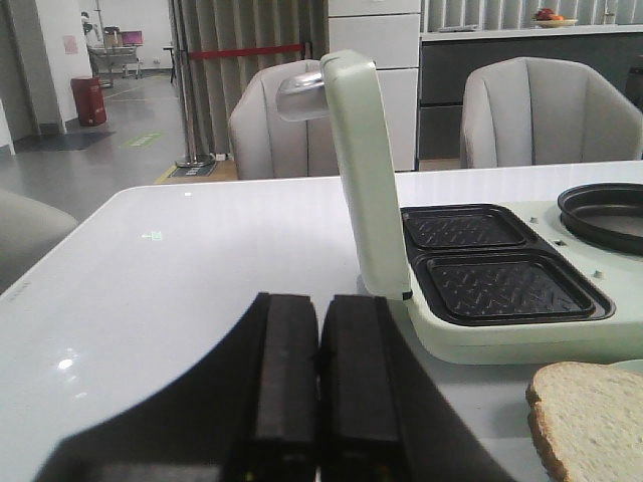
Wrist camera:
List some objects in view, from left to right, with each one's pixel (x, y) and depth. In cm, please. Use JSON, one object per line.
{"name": "beige upholstered chair", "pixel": [29, 228], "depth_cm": 69.3}
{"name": "beige upholstered chair", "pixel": [265, 145], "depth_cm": 159.4}
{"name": "beige upholstered chair", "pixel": [519, 110], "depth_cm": 138.7}
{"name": "bread slice", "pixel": [586, 420], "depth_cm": 29.5}
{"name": "black frying pan", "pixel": [609, 215], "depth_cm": 55.1}

